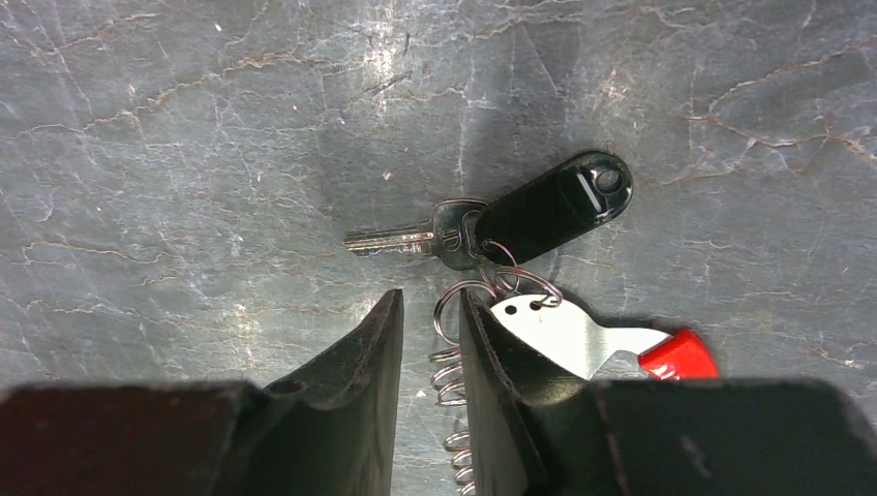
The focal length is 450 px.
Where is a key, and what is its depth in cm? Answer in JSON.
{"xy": [440, 238], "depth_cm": 14.5}
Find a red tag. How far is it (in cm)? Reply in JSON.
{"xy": [677, 359], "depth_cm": 14.8}
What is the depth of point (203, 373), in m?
0.21
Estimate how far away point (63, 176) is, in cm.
16.3
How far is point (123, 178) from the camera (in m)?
0.16
